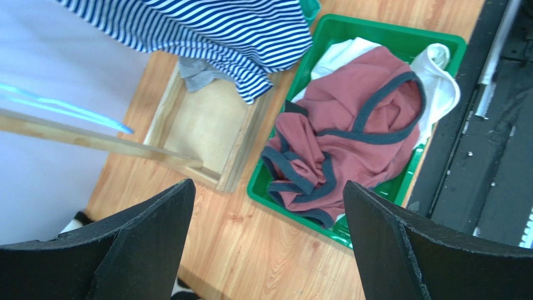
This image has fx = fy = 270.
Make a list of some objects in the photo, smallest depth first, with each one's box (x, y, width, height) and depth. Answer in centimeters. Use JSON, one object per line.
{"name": "wooden bar", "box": [0, 109, 202, 60], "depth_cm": 28.9}
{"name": "maroon cloth", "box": [262, 47, 163, 181], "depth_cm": 39.1}
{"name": "white cloth", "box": [291, 38, 169, 108], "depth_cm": 40.1}
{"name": "striped cloth", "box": [56, 0, 256, 104], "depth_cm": 45.9}
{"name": "green plastic tray", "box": [248, 15, 218, 233], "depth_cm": 47.1}
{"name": "wooden box", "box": [144, 64, 131, 128], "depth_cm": 61.6}
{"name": "gray cloth", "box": [178, 57, 56, 35], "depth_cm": 62.2}

